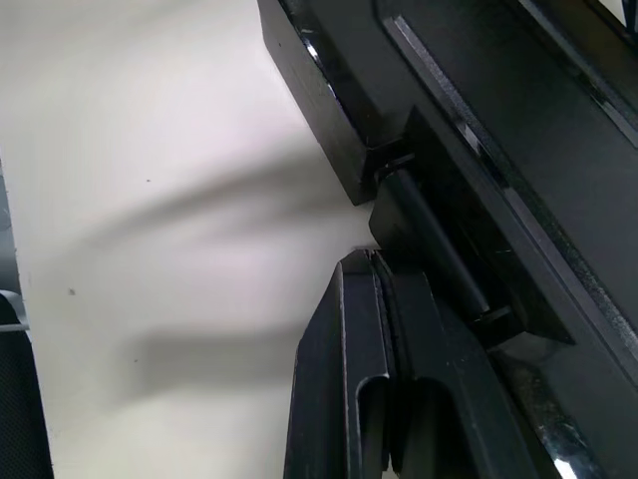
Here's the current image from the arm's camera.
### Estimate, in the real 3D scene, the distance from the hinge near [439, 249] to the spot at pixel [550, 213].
Looks like 0.8 in.

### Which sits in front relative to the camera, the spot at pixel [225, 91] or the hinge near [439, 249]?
Going with the hinge near [439, 249].

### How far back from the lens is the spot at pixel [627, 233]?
2.6 in from the camera.

